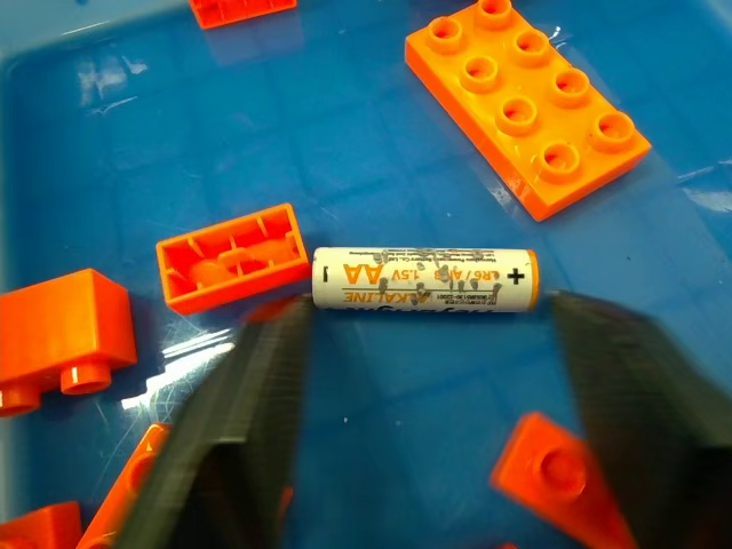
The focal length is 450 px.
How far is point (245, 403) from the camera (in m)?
0.06
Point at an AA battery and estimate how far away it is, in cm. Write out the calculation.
Position in the image: (423, 279)
Edge pixels: (311, 278), (540, 280)
Size in the image = sqrt((540 - 311)^2 + (280 - 278)^2) = 229 px
Actual size: about 5.1 cm
Depth = focal length * actual size / size in the image = 450 * 5.1 / 229 = 10.0 cm
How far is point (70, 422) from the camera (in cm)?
10.3
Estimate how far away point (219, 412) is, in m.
0.06
